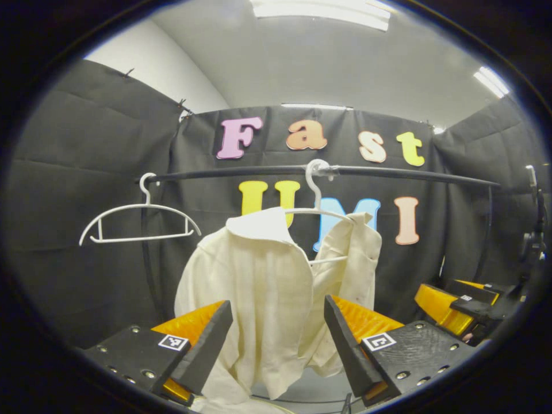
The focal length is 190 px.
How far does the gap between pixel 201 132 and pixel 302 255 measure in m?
1.21

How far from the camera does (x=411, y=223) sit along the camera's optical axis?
2.781 ft

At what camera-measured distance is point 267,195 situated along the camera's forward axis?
101.7cm

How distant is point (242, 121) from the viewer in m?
1.07

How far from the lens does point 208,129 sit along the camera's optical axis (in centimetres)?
110.0

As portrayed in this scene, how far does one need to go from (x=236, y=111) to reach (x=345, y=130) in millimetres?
732

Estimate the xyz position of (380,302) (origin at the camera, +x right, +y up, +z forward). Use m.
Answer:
(0.610, -0.634, 0.808)

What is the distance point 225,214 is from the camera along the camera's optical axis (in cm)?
103.3

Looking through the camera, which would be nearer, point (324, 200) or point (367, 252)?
point (367, 252)

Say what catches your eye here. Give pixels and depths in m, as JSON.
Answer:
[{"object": "cream shirt", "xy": [260, 299], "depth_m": 0.250}]

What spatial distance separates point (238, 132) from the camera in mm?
1071

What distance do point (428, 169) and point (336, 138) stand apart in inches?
26.98

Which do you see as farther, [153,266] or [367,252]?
[153,266]

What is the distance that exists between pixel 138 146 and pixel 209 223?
2.390 feet

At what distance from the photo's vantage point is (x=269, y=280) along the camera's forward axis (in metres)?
0.25

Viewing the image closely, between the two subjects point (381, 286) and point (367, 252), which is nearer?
point (367, 252)

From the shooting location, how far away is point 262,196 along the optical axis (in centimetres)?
101.8

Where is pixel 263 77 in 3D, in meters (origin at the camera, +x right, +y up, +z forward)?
(-0.150, 1.750, 1.675)
